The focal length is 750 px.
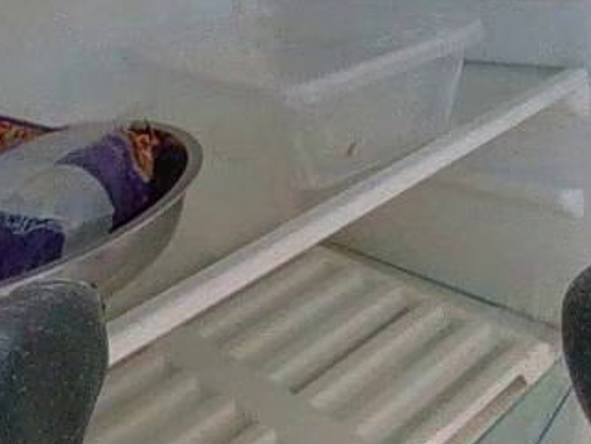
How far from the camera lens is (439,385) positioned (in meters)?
0.437

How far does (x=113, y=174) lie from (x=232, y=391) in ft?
0.669

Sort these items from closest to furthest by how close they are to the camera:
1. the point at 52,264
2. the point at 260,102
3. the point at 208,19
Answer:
the point at 52,264, the point at 260,102, the point at 208,19

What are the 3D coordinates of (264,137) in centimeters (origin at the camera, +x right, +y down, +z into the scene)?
(-1.3, -3.4, 31.1)

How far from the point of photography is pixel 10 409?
6.9 cm

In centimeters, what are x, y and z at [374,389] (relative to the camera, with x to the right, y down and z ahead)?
(4.8, 10.1, 44.2)

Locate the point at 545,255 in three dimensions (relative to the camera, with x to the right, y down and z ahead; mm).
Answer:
(160, 22, 478)

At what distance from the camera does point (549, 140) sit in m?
0.442

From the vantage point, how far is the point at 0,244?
253 mm

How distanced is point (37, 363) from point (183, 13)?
47.7 cm

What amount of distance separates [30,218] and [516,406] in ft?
1.048

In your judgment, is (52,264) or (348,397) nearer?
(52,264)

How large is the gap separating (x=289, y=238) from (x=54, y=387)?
21.4 centimetres

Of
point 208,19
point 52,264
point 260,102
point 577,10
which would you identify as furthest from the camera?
point 208,19

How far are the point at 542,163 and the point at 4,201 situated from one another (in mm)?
312

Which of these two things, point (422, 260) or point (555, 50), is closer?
point (555, 50)

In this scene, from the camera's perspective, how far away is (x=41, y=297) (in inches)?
3.48

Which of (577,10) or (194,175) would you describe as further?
(577,10)

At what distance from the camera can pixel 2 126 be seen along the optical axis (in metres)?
0.354

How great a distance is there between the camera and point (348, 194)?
1.055 ft

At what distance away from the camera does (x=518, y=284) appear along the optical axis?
1.648 feet

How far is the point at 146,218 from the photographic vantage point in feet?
0.876

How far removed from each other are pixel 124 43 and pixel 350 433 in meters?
0.289
